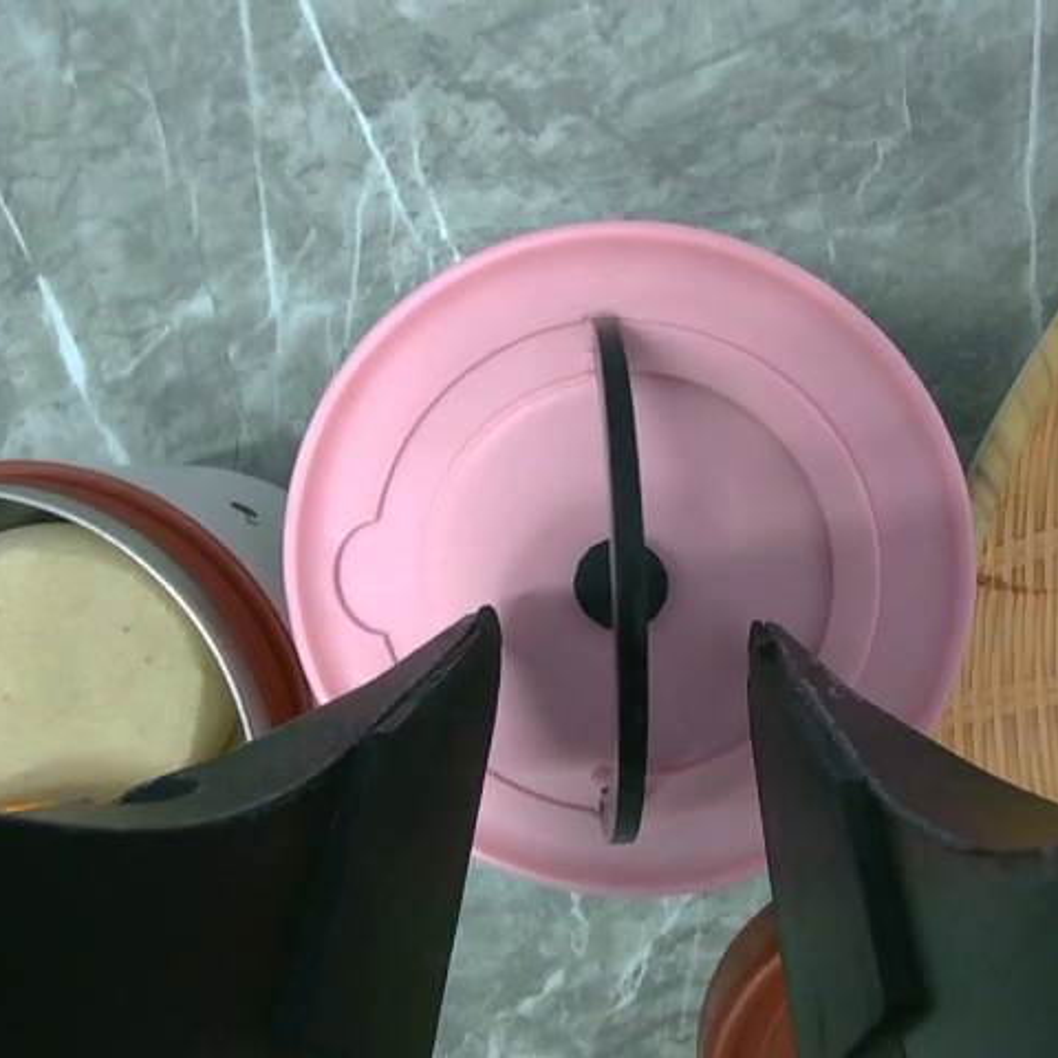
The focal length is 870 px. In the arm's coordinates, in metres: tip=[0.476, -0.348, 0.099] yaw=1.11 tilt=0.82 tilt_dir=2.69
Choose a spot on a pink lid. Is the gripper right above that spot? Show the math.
Pink lid: at (799, 463)
Going straight down, the gripper lands at: (621, 637)
Offset right in the image ~ 0.030 m
Offset up in the image ~ 0.029 m
Image right, in the arm's axes = (cos(yaw), sin(yaw)) = (cos(1.11), sin(1.11)) = (0.445, 0.896)
Image up, in the arm's axes = (-sin(yaw), cos(yaw)) = (-0.896, 0.445)
Move = offset right * image right + offset up * image up = 0.030 * (0.445, 0.896) + 0.029 * (-0.896, 0.445) = (-0.013, 0.040) m
Target = tip + move = (0.476, -0.348) + (-0.013, 0.040) = (0.463, -0.308) m
Length of the move = sqrt((-0.013)**2 + 0.040**2) = 0.042 m
Lined up (within 0.02 m)? 0.042 >= 0.02, so no
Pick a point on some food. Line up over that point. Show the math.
Food: at (93, 688)
Going straight down, the gripper lands at: (621, 637)
Offset right in the image ~ -0.092 m
Offset up in the image ~ -0.010 m
Image right, in the arm's axes = (cos(yaw), sin(yaw)) = (cos(1.11), sin(1.11)) = (0.445, 0.896)
Image up, in the arm's axes = (-sin(yaw), cos(yaw)) = (-0.896, 0.445)
Move = offset right * image right + offset up * image up = -0.092 * (0.445, 0.896) + (-0.010) * (-0.896, 0.445) = (-0.032, -0.087) m
Target = tip + move = (0.476, -0.348) + (-0.032, -0.087) = (0.444, -0.435) m
Length of the move = sqrt((-0.032)**2 + (-0.087)**2) = 0.093 m
Lined up already (within 0.02 m)? 0.093 >= 0.02, so no
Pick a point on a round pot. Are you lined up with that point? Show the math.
Round pot: at (201, 527)
Going straight down, the gripper lands at: (621, 637)
Offset right in the image ~ -0.083 m
Offset up in the image ~ 0.017 m
Image right, in the arm's axes = (cos(yaw), sin(yaw)) = (cos(1.11), sin(1.11)) = (0.445, 0.896)
Image up, in the arm's axes = (-sin(yaw), cos(yaw)) = (-0.896, 0.445)
Move = offset right * image right + offset up * image up = -0.083 * (0.445, 0.896) + 0.017 * (-0.896, 0.445) = (-0.052, -0.067) m
Target = tip + move = (0.476, -0.348) + (-0.052, -0.067) = (0.424, -0.415) m
Length of the move = sqrt((-0.052)**2 + (-0.067)**2) = 0.085 m
Lined up (within 0.02 m)? 0.085 >= 0.02, so no
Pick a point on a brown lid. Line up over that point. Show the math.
Brown lid: at (743, 1023)
Going straight down, the gripper lands at: (621, 637)
Offset right in the image ~ 0.029 m
Offset up in the image ~ -0.114 m
Image right, in the arm's axes = (cos(yaw), sin(yaw)) = (cos(1.11), sin(1.11)) = (0.445, 0.896)
Image up, in the arm's axes = (-sin(yaw), cos(yaw)) = (-0.896, 0.445)
Move = offset right * image right + offset up * image up = 0.029 * (0.445, 0.896) + (-0.114) * (-0.896, 0.445) = (0.115, -0.025) m
Target = tip + move = (0.476, -0.348) + (0.115, -0.025) = (0.591, -0.373) m
Length of the move = sqrt(0.115**2 + (-0.025)**2) = 0.118 m
Lined up already (within 0.02 m)? 0.118 >= 0.02, so no
